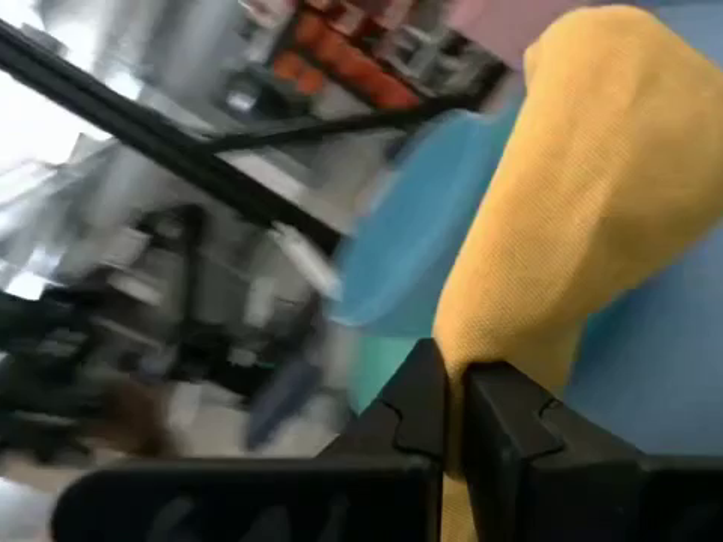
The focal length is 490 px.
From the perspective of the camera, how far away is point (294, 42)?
2.486 meters

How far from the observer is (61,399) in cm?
47.3

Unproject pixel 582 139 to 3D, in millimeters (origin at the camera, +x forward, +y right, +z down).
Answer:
(88, 42, -25)

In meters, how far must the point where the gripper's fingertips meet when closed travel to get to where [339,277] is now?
0.229

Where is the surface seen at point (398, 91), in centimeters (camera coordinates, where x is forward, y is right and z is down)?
(241.5, 18.9, -90.3)

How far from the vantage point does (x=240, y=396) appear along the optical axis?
0.682 m

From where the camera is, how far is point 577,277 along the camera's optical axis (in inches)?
3.53

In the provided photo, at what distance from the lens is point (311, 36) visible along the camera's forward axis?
242.9cm

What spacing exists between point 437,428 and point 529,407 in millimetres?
15

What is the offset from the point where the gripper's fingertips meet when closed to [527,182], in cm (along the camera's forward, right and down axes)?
(-1.8, 1.3, -3.5)

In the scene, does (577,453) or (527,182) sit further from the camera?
(527,182)

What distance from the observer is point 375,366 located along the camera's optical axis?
357 mm

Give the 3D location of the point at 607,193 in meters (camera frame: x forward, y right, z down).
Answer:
(0.086, 0.046, -0.014)

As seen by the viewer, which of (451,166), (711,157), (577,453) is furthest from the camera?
(451,166)

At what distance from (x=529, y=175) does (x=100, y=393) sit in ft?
1.676

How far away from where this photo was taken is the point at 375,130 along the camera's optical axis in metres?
0.522

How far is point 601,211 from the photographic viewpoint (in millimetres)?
87

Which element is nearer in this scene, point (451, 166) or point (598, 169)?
point (598, 169)

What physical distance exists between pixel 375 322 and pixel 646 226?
0.175 metres

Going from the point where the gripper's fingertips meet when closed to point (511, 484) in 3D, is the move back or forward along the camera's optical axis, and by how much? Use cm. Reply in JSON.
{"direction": "back", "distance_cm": 4.6}

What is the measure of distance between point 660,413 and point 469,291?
137 mm

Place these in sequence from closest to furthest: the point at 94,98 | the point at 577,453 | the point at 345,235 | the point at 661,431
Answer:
1. the point at 577,453
2. the point at 661,431
3. the point at 94,98
4. the point at 345,235

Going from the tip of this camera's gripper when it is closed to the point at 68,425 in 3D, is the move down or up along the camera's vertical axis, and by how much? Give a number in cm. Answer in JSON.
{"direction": "down", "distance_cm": 12.8}

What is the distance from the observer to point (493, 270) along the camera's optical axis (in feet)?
0.296

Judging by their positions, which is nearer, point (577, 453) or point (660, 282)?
point (577, 453)

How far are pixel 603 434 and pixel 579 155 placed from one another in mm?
52
